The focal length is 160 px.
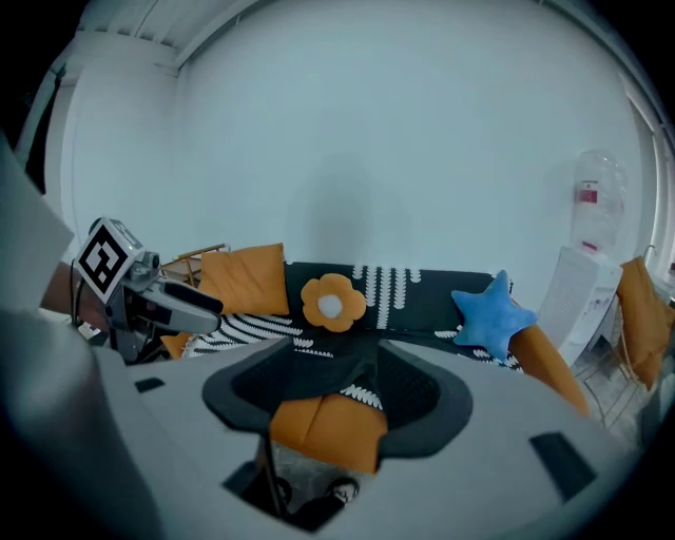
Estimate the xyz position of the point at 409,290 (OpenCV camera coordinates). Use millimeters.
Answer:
(315, 92, 661)

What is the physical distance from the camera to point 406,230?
65.1 centimetres

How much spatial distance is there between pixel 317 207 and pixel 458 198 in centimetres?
62.7

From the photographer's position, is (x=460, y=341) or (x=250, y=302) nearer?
(x=460, y=341)

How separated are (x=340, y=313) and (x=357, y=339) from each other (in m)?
0.141

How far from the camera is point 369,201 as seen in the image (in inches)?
25.80

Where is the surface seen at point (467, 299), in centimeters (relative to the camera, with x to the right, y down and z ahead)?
(53.1, 12.0, 53.9)

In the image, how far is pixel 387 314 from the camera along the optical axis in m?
0.707

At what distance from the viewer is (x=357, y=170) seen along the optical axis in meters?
0.617

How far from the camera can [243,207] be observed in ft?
2.770

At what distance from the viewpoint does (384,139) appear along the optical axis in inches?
20.88

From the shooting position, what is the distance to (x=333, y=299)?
0.716 meters

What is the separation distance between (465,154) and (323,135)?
612 mm

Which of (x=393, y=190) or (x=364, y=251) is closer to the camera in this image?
(x=393, y=190)

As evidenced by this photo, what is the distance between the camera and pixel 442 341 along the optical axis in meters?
0.598

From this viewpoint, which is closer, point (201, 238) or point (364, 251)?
point (364, 251)

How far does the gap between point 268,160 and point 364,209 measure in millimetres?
569
